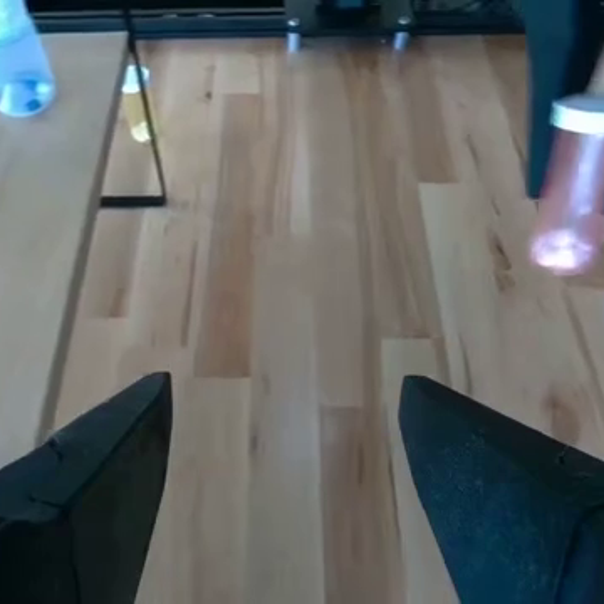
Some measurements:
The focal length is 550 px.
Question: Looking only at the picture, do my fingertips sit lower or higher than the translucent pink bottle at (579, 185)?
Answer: lower

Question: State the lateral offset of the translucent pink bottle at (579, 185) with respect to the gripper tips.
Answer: right 10.4 cm

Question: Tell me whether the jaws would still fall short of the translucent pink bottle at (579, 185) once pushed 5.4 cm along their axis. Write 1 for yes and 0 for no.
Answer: 1

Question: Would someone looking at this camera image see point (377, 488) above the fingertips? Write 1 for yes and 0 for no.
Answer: 0

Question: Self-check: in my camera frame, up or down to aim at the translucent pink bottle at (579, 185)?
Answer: up

